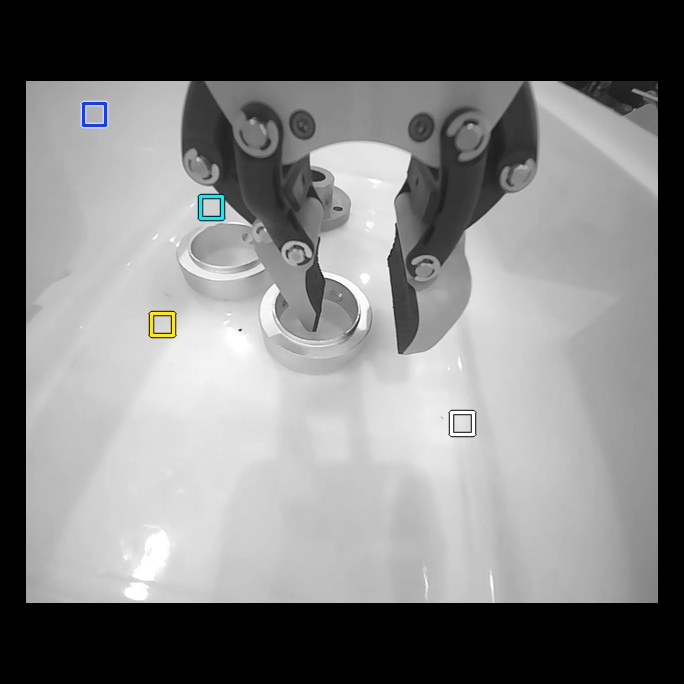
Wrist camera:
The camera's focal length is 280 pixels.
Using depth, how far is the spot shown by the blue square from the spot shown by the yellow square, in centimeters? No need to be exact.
32
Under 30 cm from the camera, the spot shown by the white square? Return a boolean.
true
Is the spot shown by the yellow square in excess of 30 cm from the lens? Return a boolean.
false
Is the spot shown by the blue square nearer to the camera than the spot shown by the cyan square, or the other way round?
spot shown by the cyan square
